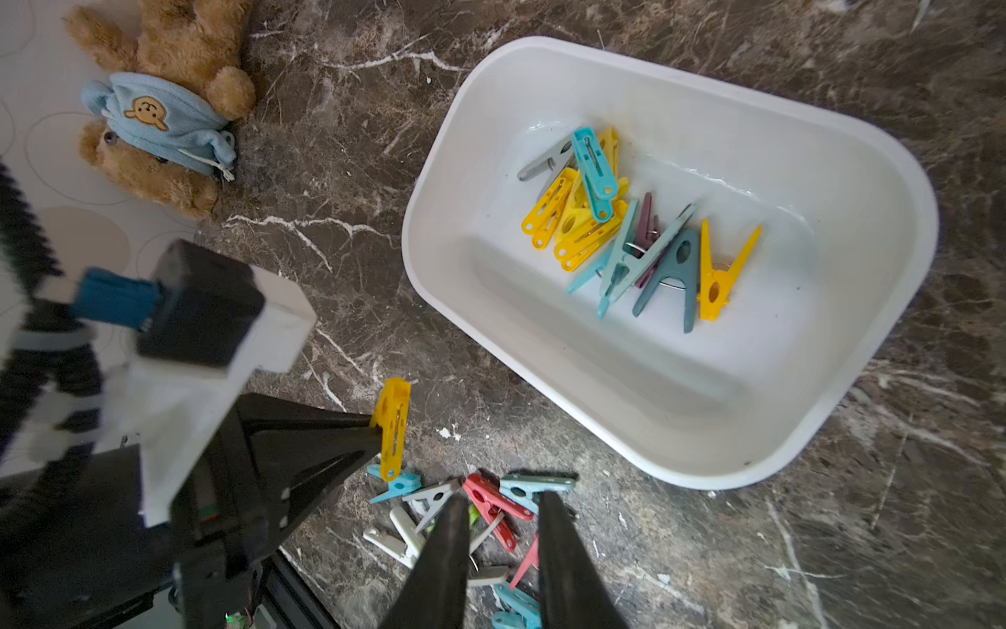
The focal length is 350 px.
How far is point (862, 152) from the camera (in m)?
0.141
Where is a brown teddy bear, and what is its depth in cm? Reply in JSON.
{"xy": [159, 145], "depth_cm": 42.0}
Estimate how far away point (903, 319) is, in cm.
17.7
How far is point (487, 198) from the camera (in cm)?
28.5
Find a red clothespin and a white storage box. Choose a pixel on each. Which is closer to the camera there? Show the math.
Red clothespin: at (525, 564), depth ≈ 24.5 cm
White storage box: at (710, 402), depth ≈ 20.9 cm
Comparison: 20.9 < 24.5
Answer: white storage box
